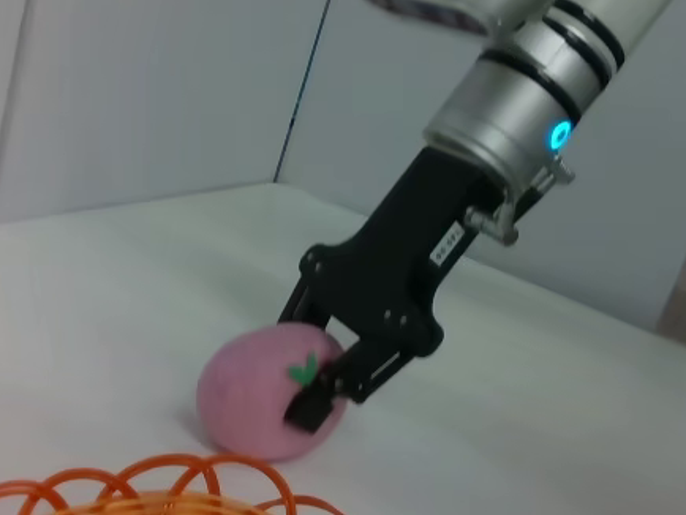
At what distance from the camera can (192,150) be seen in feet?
2.63

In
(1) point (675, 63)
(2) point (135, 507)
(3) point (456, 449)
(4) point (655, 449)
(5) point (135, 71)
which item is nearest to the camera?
(2) point (135, 507)

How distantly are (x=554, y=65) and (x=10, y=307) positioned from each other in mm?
304

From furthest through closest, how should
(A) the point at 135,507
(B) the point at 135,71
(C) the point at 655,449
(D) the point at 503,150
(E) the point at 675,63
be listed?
(E) the point at 675,63 → (B) the point at 135,71 → (C) the point at 655,449 → (D) the point at 503,150 → (A) the point at 135,507

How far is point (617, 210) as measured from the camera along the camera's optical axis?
859 millimetres

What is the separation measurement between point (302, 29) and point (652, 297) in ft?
1.30

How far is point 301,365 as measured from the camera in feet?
1.41

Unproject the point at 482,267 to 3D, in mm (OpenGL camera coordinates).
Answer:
(126, -9, -879)

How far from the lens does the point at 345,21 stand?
927 mm

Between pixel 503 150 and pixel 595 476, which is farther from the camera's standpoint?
pixel 595 476

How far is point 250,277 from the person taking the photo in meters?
0.67

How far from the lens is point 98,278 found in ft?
1.92

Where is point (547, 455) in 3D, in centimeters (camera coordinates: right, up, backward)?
(11.2, -10.9, -54.2)

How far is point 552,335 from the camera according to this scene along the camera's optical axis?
75.0 cm

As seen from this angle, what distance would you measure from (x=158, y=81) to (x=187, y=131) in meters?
0.07

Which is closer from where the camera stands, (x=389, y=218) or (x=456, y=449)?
(x=389, y=218)

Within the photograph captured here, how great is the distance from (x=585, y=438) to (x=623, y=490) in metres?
0.06

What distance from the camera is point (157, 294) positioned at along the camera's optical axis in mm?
589

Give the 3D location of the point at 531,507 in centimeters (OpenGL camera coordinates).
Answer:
(9.2, -12.3, -48.1)

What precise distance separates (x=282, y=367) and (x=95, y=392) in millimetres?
95

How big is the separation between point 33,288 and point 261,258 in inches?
8.23

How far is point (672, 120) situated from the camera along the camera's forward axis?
2.728 ft

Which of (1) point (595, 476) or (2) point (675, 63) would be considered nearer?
(1) point (595, 476)
